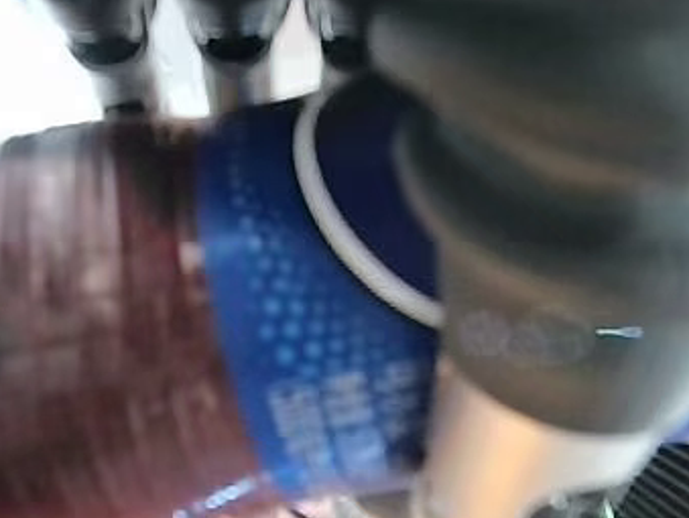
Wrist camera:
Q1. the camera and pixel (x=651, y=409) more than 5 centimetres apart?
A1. yes

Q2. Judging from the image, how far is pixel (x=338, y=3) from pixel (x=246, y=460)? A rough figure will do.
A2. ~6 centimetres

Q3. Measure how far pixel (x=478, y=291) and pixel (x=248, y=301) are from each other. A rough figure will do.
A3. ~3 centimetres

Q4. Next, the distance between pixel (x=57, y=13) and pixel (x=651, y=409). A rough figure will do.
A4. Around 9 centimetres.

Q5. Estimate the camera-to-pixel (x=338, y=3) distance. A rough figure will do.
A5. Approximately 8 centimetres.

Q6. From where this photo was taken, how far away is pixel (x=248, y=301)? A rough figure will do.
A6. Looks like 8 centimetres.

